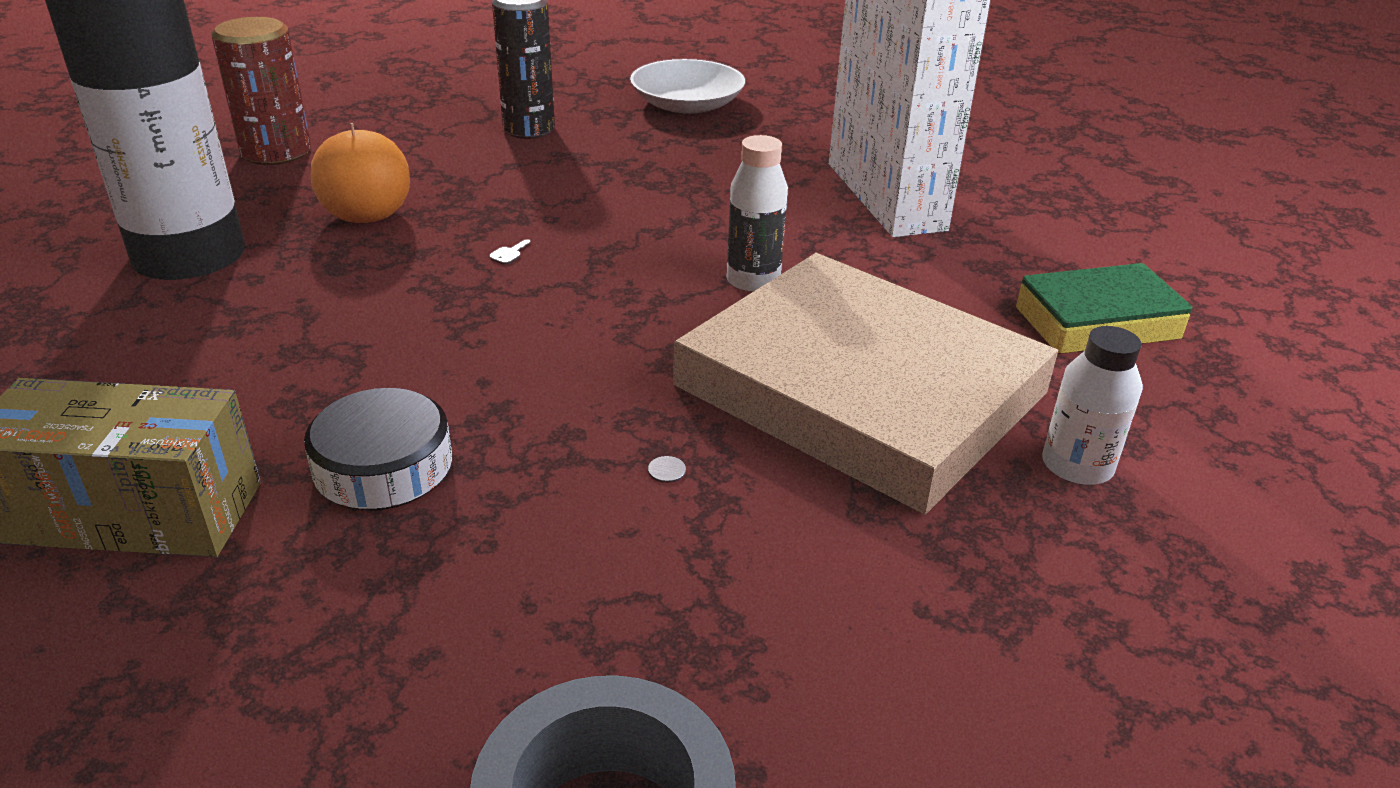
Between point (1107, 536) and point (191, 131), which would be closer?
point (1107, 536)

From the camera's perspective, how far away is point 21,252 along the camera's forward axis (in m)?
0.890

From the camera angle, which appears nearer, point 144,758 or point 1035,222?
point 144,758

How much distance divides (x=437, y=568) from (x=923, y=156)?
53.6 cm

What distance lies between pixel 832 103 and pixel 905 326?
0.515 m

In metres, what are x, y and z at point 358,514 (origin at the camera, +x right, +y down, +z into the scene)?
(-0.204, 0.072, 0.649)

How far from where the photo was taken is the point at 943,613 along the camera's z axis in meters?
0.597

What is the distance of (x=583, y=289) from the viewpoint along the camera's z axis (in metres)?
0.865

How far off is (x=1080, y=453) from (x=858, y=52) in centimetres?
45.5

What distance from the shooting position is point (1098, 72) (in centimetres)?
130.1

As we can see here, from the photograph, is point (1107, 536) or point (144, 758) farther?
point (1107, 536)

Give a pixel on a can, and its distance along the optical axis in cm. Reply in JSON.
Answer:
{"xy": [524, 67], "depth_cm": 105.3}

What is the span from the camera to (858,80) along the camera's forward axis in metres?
0.971

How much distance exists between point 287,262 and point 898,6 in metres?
0.538

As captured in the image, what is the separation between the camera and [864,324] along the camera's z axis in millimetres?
763

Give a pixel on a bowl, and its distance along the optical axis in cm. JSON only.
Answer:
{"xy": [687, 84], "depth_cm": 121.6}

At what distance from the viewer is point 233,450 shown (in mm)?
629

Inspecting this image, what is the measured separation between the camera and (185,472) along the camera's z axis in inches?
22.80

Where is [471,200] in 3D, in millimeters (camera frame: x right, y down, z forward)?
(-208, -176, 986)
